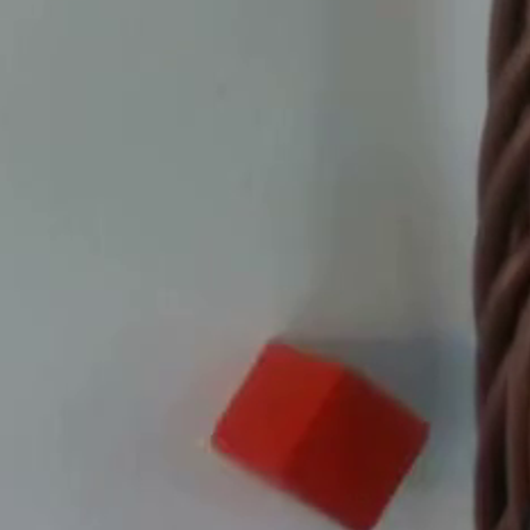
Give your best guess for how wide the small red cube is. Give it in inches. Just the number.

1.6

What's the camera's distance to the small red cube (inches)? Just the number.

11.9

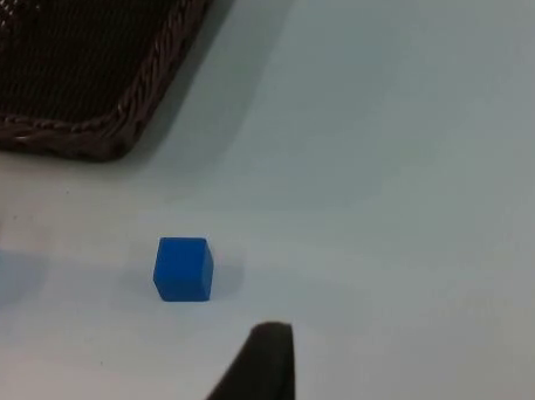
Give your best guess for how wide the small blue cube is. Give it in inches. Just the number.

1.4

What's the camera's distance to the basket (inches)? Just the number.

20.1

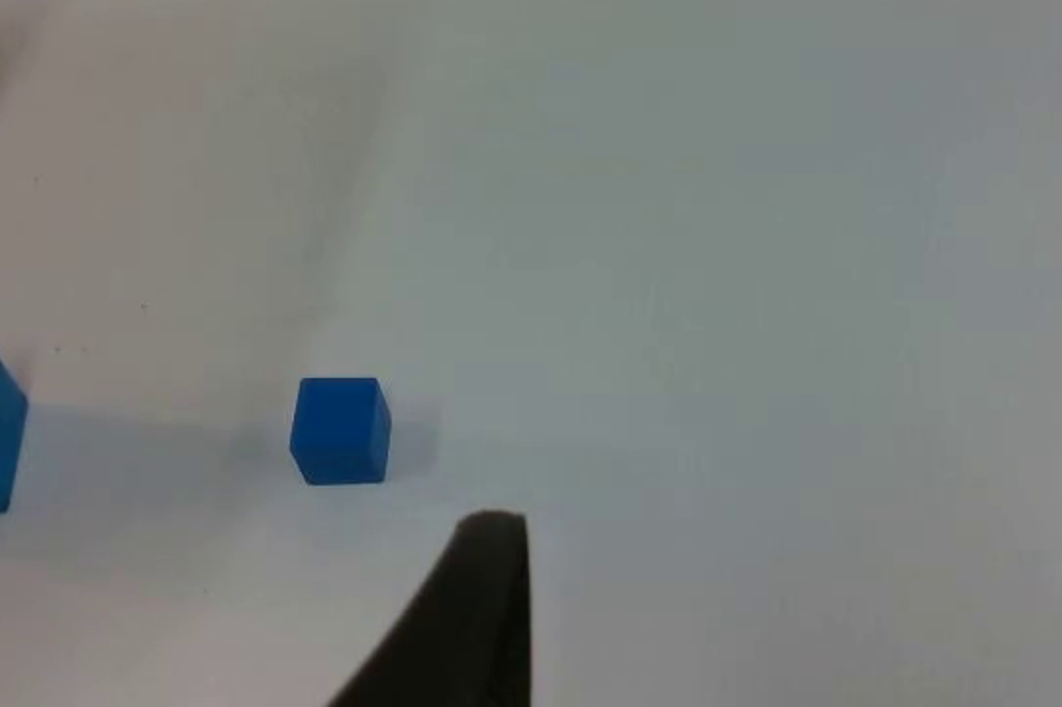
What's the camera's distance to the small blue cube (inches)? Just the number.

15.3

